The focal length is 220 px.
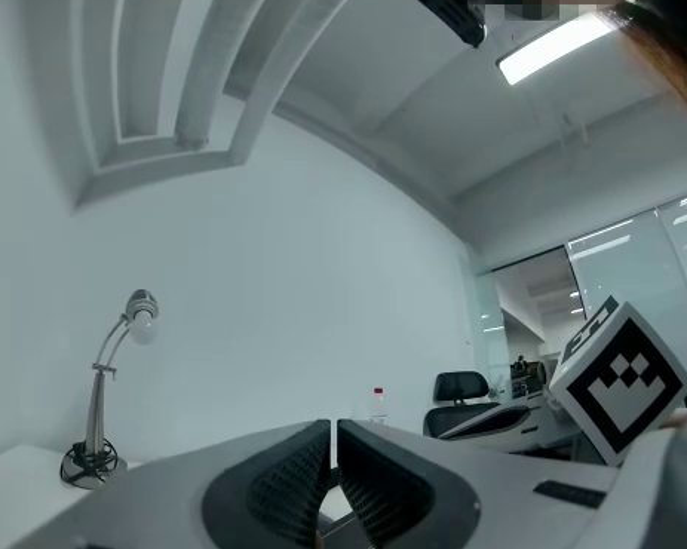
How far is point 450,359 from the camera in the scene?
4.576ft

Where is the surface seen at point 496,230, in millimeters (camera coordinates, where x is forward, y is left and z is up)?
(2743, -2048, 643)

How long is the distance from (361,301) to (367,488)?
1.002 meters

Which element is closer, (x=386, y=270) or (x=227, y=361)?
(x=227, y=361)

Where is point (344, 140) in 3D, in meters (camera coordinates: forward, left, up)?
(1.948, -0.022, 1.232)

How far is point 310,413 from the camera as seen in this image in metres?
0.697

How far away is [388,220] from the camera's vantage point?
1.502m

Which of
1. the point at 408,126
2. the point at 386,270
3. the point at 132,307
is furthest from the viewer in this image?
the point at 408,126

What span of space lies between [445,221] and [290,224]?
2.362 m

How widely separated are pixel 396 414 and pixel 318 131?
6.819 ft

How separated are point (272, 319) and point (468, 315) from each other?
1.734 meters

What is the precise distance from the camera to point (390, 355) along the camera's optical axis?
3.446 feet

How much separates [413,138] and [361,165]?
1408 mm

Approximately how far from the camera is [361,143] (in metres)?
2.060

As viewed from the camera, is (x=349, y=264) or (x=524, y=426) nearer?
(x=524, y=426)

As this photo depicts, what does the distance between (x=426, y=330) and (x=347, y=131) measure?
6.188 feet

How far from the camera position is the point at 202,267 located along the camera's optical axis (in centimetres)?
67.4

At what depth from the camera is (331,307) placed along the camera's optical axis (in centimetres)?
93.6

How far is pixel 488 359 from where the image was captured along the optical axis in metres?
1.790

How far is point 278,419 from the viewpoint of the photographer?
62.3 centimetres

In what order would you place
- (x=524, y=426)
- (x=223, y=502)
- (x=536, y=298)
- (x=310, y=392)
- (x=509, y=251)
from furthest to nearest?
(x=536, y=298) > (x=509, y=251) > (x=310, y=392) > (x=524, y=426) > (x=223, y=502)

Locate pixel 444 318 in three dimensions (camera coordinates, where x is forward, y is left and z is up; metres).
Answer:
(1.521, -0.730, -0.300)

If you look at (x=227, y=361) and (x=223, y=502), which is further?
(x=227, y=361)
